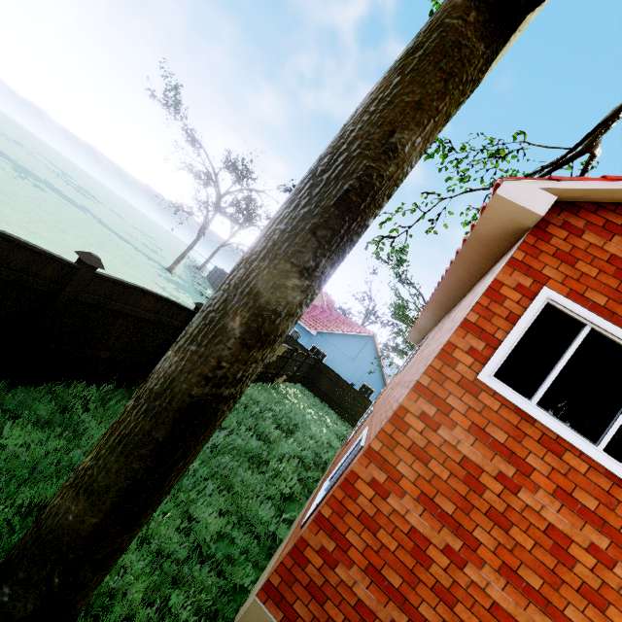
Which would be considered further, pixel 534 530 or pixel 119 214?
pixel 119 214

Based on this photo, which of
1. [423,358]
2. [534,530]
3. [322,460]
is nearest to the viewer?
[534,530]

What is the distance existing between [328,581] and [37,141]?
85322 mm

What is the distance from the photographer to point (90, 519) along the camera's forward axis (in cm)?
197

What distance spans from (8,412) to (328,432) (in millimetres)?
13440

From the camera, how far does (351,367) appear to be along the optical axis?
28469 millimetres

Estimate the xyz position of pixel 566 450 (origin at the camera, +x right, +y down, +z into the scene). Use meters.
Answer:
(2.80, 1.53, 3.42)

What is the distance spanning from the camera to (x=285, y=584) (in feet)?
12.1

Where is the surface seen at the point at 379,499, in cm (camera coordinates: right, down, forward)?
(81, 223, 369)

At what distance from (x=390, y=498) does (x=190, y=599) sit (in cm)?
275

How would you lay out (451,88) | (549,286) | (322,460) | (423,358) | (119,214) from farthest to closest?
(119,214)
(322,460)
(423,358)
(549,286)
(451,88)

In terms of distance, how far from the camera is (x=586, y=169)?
7.58 m

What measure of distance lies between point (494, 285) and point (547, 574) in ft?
10.3

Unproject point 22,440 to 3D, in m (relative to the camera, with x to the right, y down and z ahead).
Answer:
(-3.85, 1.74, 4.16)

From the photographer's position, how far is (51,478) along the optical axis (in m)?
3.93

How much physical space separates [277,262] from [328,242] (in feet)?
1.11

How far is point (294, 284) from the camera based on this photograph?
195 centimetres

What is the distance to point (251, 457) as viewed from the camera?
320 inches

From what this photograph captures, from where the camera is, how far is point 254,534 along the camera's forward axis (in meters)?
5.87

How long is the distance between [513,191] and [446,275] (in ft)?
10.2

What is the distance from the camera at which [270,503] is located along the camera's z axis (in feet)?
22.1

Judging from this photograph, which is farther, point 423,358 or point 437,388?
point 423,358

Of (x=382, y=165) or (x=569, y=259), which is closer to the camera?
(x=382, y=165)
